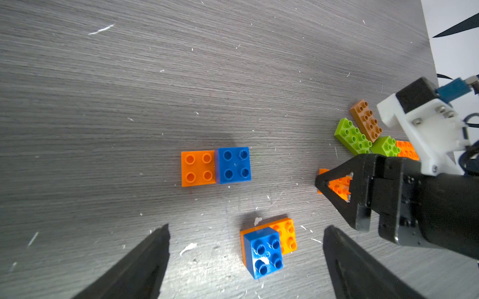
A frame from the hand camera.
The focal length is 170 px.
**Question:** Give me the side offset to the brown brick seen at (366, 120), measured from the fingertips. Report lengths in cm. Tell me briefly.
**Answer:** 20.1 cm right or so.

**Question:** Give me the side offset to the small green brick seen at (384, 146), measured from the fingertips. Report lengths in cm. Tell me briefly.
**Answer:** 23.3 cm right or so.

